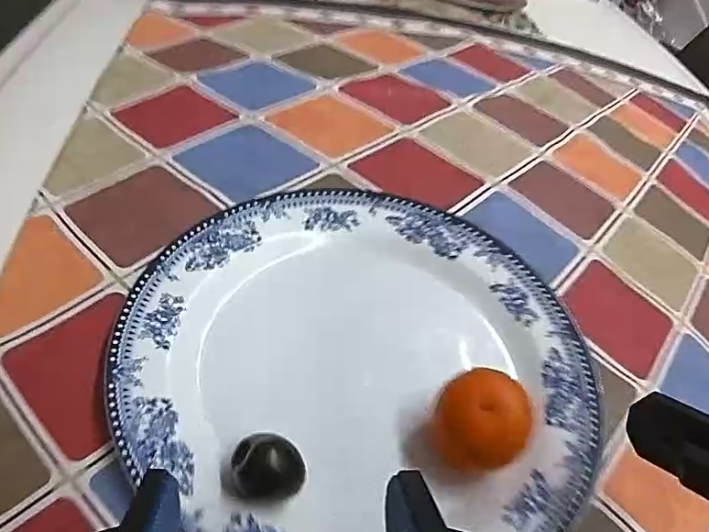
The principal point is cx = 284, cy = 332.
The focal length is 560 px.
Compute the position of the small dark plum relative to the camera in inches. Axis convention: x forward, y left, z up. [7.4, 0.2, -1.6]
